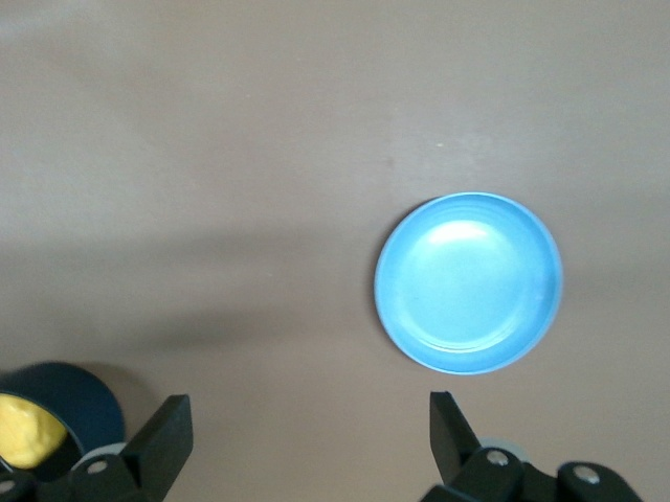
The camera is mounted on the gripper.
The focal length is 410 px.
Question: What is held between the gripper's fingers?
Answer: Nothing

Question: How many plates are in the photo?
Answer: There is one plate.

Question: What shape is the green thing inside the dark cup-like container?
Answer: The thing inside the dark container is yellow, not green, and looks rounded and lumpy.

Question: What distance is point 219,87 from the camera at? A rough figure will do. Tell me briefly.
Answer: Around 420 millimeters.

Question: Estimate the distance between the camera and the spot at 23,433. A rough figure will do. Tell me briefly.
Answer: 405 millimeters from the camera.

